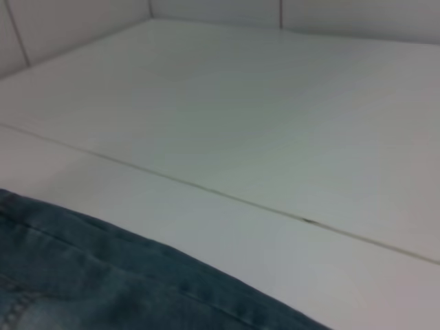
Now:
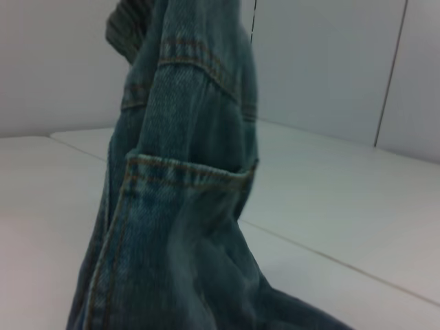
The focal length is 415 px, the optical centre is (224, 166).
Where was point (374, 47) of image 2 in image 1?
out of view
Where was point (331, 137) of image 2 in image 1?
[242, 27]
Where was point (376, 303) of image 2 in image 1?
[222, 222]
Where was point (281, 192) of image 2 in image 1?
[173, 118]
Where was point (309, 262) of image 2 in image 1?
[177, 195]
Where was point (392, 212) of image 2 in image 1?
[272, 114]
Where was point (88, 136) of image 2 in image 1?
out of view
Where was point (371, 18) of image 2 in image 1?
out of view
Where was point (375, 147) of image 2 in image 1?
[281, 29]
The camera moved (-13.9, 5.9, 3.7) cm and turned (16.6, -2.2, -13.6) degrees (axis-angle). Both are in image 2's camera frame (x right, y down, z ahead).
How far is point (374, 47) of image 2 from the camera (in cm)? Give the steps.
Match in image 1: out of view, so can't triangulate
Estimated depth ≈ 93.3 cm
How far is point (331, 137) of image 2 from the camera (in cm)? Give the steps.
Match in image 1: (242, 27)
Lens distortion: small
Without the rotation = (242, 27) rotated by (-16.6, 2.2, 13.6) degrees = (274, 160)
Parallax in x = 274 − 331 = -57 px
Pixels from centre = 274 − 224 = 50 px
Depth = (focal length × move right − pixels from centre × move ahead) ÷ parallax = (415 × (-13.9) − 50 × 3.7) ÷ (-57) = (-5768.5 − 185) ÷ (-57) = -5953.5 ÷ (-57) = 104.4 cm
